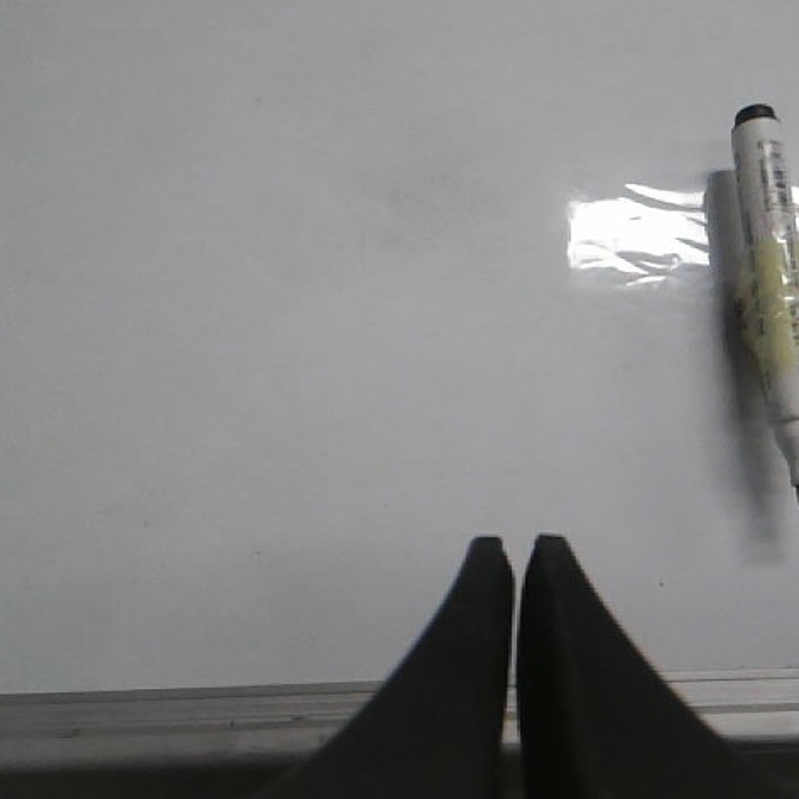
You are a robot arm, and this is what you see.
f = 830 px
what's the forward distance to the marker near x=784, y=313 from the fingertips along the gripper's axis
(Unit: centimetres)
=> 13.7 cm
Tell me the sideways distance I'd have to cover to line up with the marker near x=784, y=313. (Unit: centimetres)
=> right by 8.1 cm
